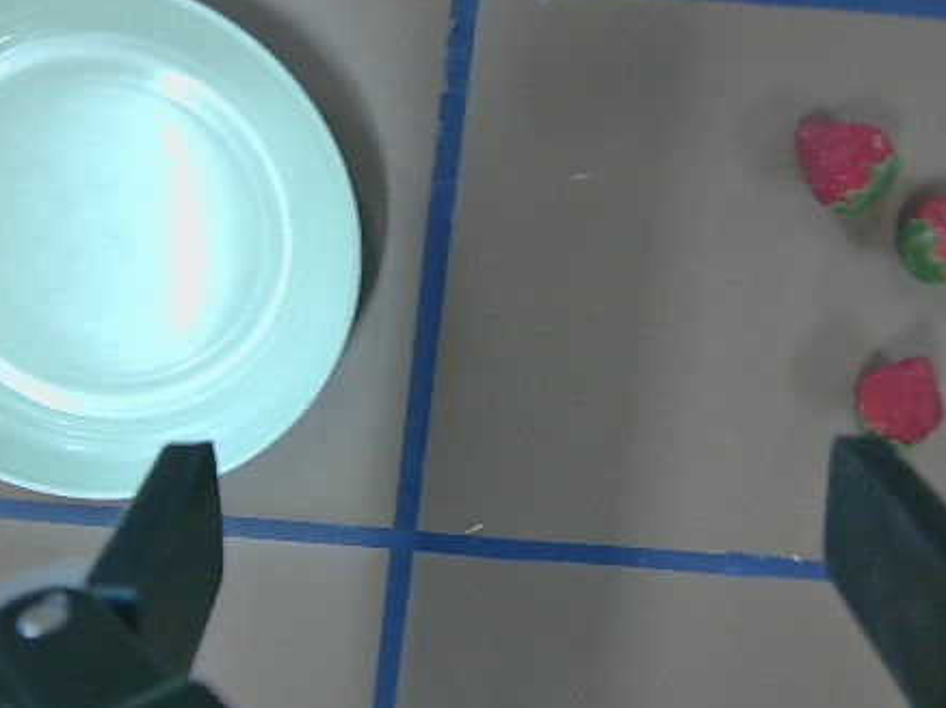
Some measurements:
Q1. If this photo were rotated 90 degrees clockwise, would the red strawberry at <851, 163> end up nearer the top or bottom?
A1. bottom

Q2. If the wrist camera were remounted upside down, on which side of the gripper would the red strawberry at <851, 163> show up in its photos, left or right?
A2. left

